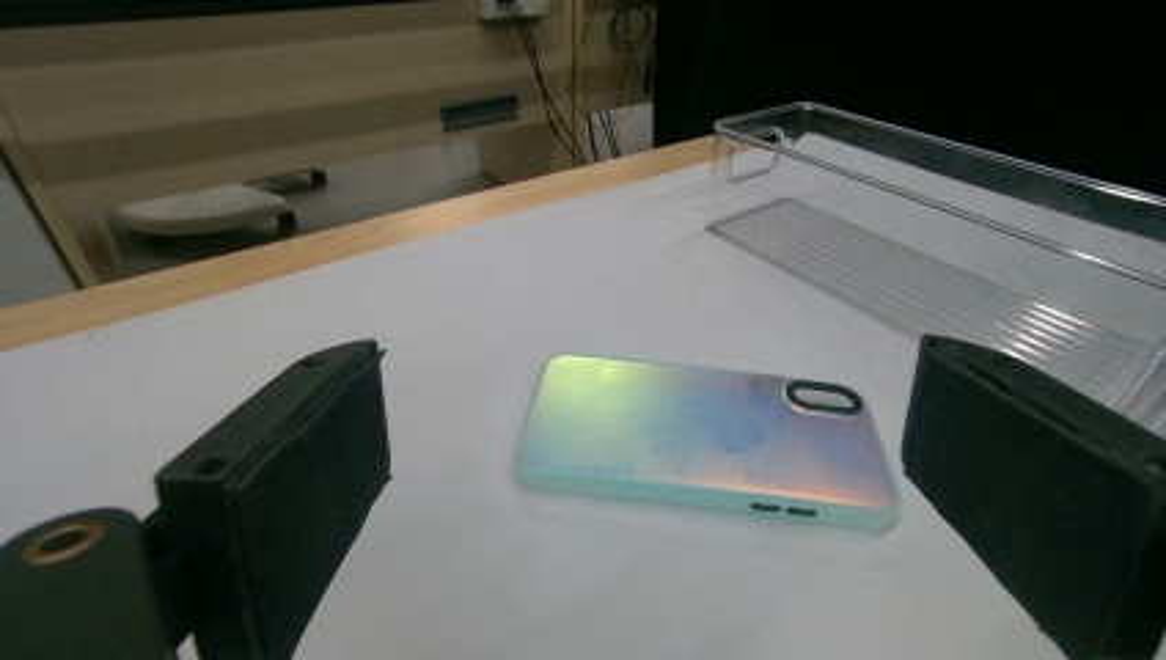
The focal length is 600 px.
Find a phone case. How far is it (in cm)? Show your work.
Location: (708, 444)
Edges: (526, 416), (886, 460)
Span in pixels = √((886 - 526)² + (460 - 416)²) = 363 px
Physical span ≈ 14.7 cm
Distance = focal length × physical span / span in pixels = 600 × 14.7 / 363 = 24.3 cm
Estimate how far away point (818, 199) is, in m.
0.364
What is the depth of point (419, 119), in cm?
141.9
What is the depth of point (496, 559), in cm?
20.7
